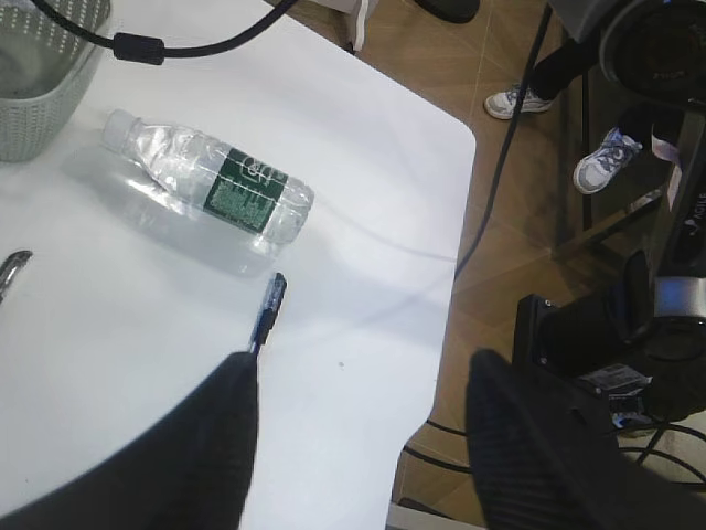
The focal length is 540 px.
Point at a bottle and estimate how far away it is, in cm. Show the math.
Position in the image: (204, 171)
Edge pixels: (105, 129), (301, 227)
Span in the image = √((301 - 105)² + (227 - 129)²) = 219 px
Physical span ≈ 18.2 cm
Distance = focal length · physical span / span in the image = 540 · 18.2 / 219 = 44.9 cm
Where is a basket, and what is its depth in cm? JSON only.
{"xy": [47, 65], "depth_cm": 48.2}
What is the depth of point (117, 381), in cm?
39.3
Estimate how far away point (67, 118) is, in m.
0.444
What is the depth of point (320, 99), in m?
0.625
